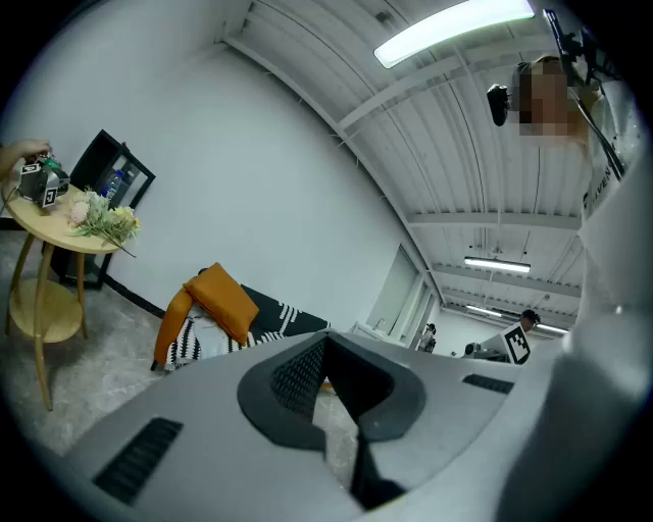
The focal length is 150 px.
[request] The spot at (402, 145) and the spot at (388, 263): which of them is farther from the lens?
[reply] spot at (388, 263)
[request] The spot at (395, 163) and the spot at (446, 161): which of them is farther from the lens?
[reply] spot at (395, 163)
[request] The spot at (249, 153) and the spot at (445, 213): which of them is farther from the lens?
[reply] spot at (445, 213)
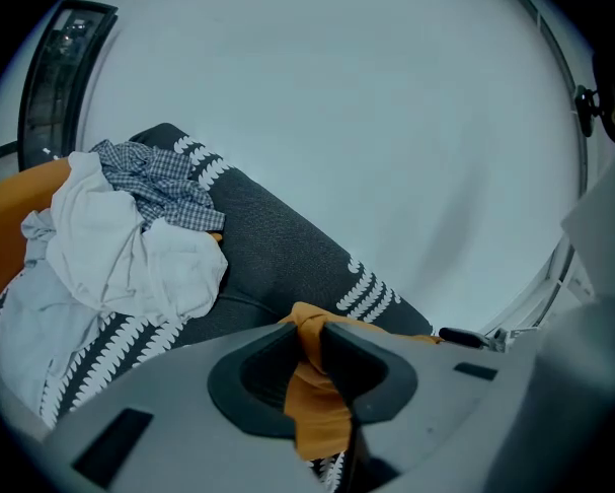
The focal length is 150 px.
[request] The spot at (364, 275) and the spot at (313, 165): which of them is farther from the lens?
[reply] spot at (364, 275)
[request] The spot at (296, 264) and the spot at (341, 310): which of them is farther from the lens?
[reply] spot at (341, 310)
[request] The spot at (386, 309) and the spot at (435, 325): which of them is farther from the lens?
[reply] spot at (435, 325)
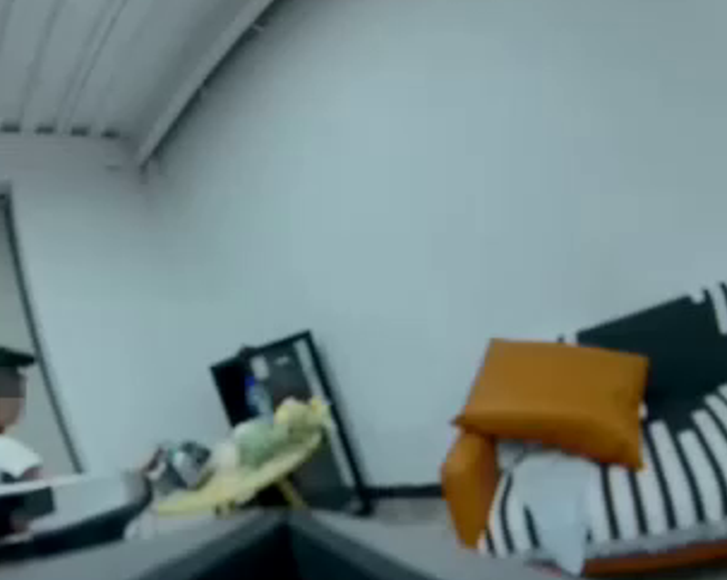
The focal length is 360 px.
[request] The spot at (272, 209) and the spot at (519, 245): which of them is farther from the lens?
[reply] spot at (272, 209)
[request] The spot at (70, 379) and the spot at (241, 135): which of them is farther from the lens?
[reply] spot at (241, 135)
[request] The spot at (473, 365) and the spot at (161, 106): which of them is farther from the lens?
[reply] spot at (161, 106)
